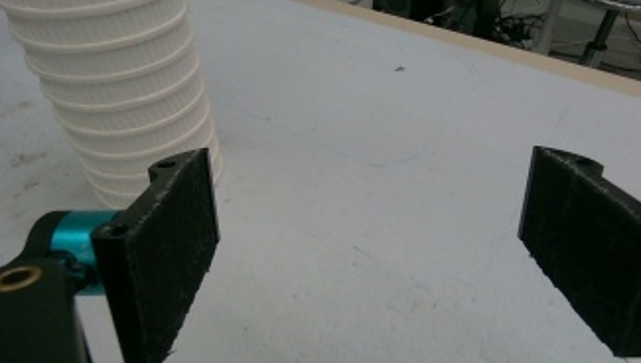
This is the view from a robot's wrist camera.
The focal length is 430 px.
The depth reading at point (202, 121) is 243mm.
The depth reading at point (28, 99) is 351mm.
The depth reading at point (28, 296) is 63mm.
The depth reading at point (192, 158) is 101mm.
